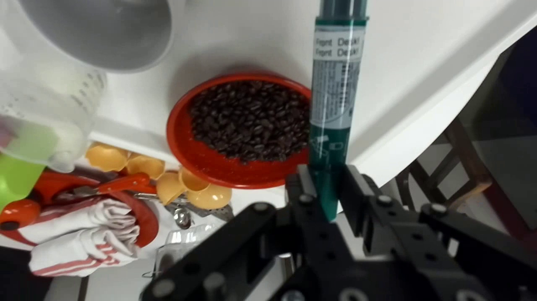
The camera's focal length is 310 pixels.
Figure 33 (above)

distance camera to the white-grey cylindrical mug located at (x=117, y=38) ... 0.197m
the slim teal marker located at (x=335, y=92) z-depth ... 0.136m
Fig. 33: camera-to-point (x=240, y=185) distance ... 0.352m
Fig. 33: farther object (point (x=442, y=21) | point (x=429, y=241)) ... point (x=442, y=21)
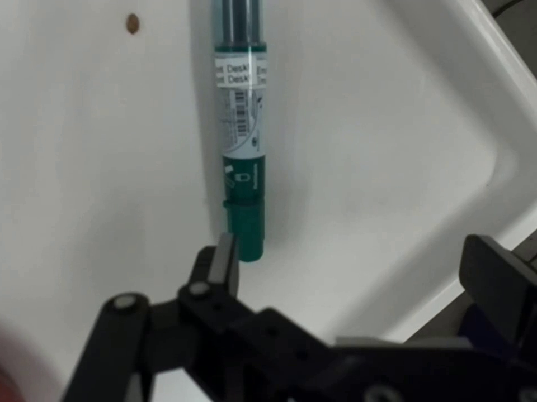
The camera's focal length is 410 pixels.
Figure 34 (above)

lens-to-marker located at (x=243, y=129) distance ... 0.179m
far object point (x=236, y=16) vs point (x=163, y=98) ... point (x=163, y=98)
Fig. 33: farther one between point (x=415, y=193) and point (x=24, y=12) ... point (x=415, y=193)
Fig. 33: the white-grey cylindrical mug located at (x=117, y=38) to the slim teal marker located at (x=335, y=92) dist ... 0.147m
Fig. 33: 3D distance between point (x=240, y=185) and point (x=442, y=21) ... 0.255m
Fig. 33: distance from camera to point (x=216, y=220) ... 0.506m
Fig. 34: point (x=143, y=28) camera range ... 0.179m
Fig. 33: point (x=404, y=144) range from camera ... 0.396m
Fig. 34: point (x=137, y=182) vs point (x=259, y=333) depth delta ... 0.109m
